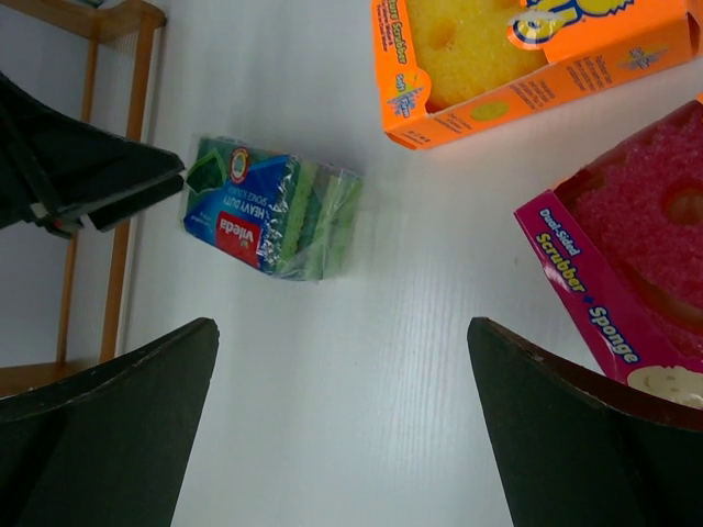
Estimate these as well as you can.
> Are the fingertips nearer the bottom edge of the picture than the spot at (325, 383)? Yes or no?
No.
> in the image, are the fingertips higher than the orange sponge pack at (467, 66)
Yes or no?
No.
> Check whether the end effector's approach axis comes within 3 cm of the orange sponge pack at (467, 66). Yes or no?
No.
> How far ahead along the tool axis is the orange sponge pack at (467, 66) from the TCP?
0.124 m ahead.
